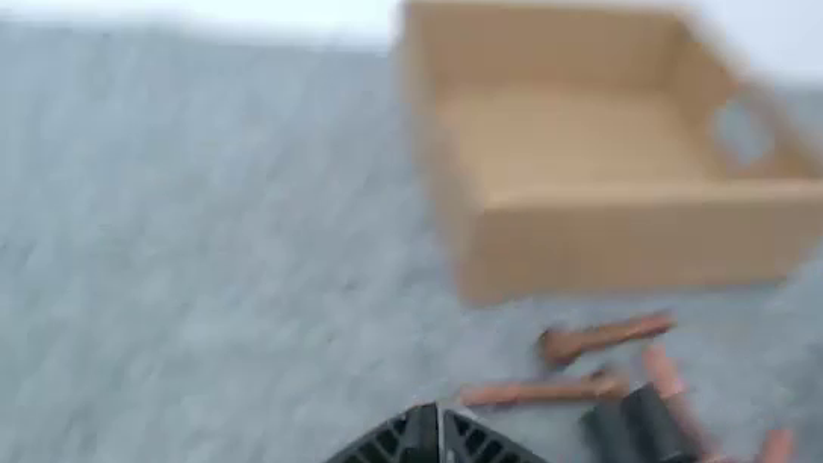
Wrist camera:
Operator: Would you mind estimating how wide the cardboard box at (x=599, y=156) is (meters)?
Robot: 0.202 meters or so.
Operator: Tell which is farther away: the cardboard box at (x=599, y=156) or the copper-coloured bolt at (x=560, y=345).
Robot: Probably the cardboard box.
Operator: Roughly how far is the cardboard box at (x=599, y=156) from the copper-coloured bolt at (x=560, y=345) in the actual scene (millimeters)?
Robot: Roughly 170 millimeters in a straight line.
